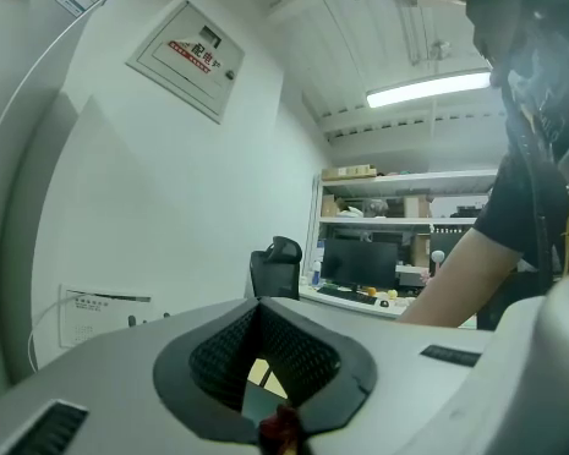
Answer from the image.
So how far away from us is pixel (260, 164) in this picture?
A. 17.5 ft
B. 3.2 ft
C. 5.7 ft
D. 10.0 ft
B.
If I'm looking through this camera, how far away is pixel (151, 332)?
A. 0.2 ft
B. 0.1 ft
A.
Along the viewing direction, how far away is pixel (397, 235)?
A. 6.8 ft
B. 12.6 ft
A.
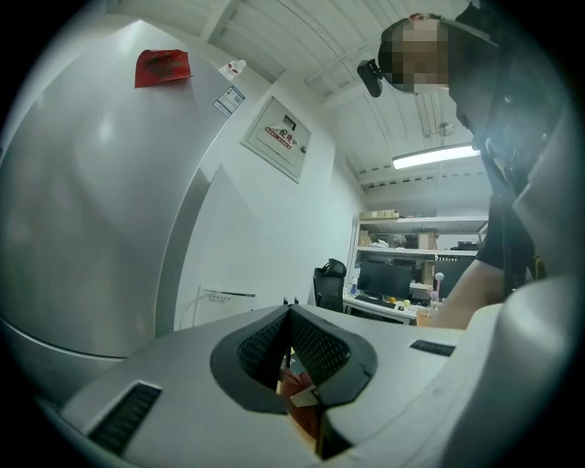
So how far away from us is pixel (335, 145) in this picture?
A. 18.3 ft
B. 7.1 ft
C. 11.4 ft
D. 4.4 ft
D.
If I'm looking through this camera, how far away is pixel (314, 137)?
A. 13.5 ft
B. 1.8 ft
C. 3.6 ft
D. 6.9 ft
C.
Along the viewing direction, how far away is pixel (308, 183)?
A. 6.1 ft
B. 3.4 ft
B.
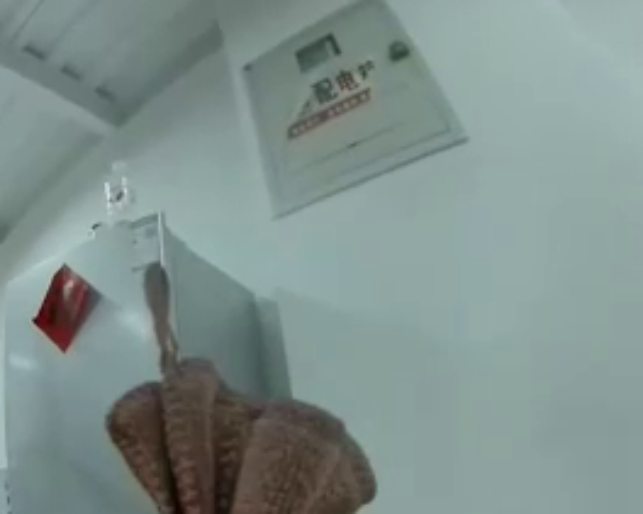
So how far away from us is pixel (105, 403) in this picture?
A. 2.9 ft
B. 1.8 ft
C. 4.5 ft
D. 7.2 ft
B.
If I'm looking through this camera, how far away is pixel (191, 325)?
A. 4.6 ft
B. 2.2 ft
B.
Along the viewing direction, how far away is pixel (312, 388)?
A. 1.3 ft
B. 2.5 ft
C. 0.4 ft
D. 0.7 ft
B.
